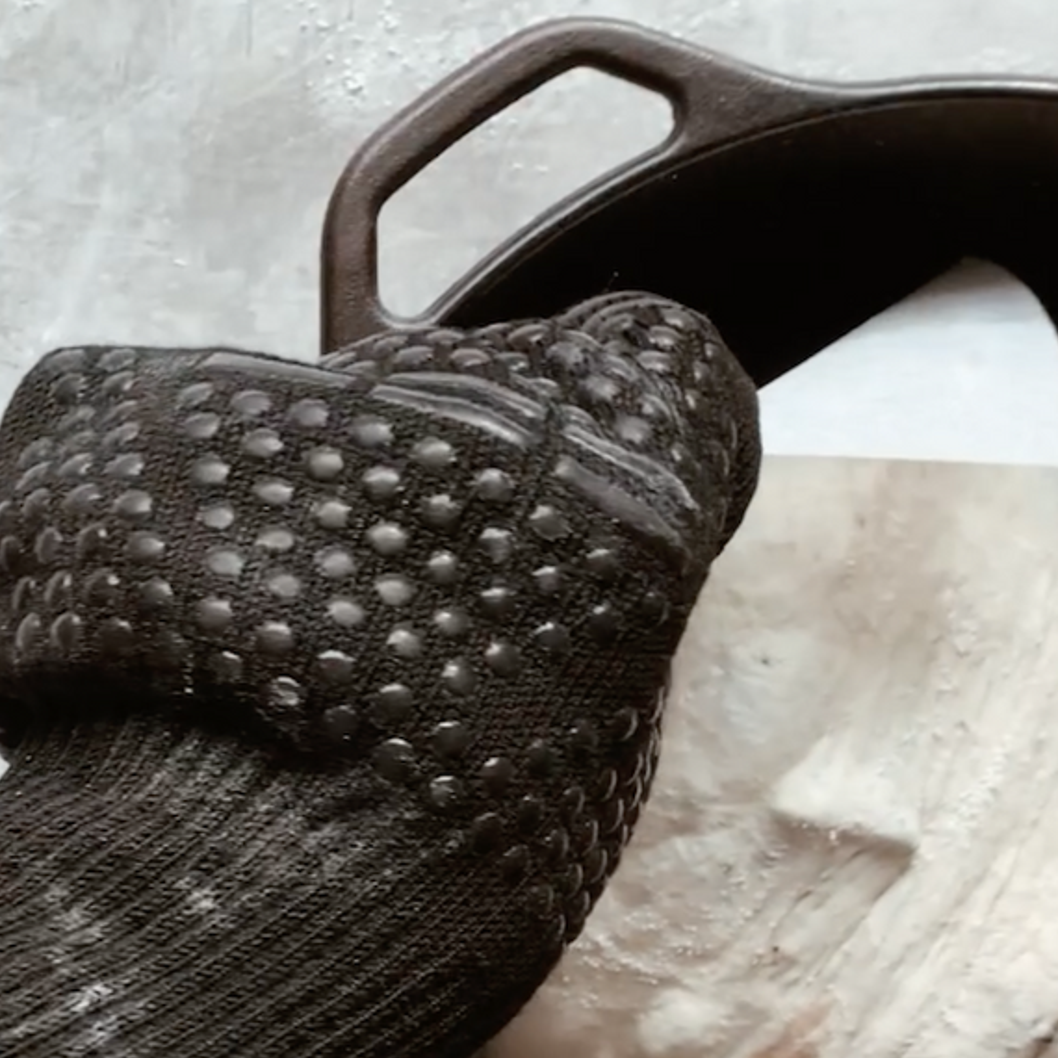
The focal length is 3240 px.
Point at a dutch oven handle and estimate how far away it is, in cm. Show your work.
Position in the image: (492, 91)
Edges: (320, 232), (821, 86)
Size in the image = sqrt((821 - 320)^2 + (232 - 86)^2) = 522 px
Physical size: about 8.5 cm
Depth = focal length * physical size / size in the image = 3240 * 8.5 / 522 = 52.8 cm
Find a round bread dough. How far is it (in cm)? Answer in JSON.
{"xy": [967, 884], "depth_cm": 55.6}
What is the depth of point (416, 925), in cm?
46.1
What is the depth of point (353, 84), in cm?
64.4
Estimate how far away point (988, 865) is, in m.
0.558
